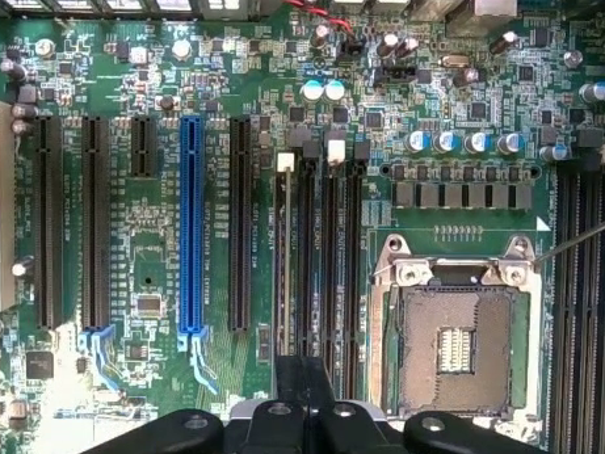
Operator: Say the depth of pixel (x=152, y=257). Use cm. No need to be exact.
Robot: 22 centimeters.
Operator: Say the depth of pixel (x=442, y=78). Use cm. No need to be exact.
Robot: 23 centimeters.
Operator: Say the depth of pixel (x=151, y=122). Use cm. No need to be exact.
Robot: 21 centimeters.
Operator: Say the depth of pixel (x=120, y=30). Use cm. No need to be exact.
Robot: 21 centimeters.
Operator: Say the depth of pixel (x=462, y=210). Use cm. No need to be exact.
Robot: 23 centimeters.
Operator: Say the depth of pixel (x=429, y=105). Use cm. No need to be exact.
Robot: 23 centimeters.
Operator: How far does the camera sit from pixel (x=487, y=188), in cm? No need to be exact.
Robot: 23 centimeters.
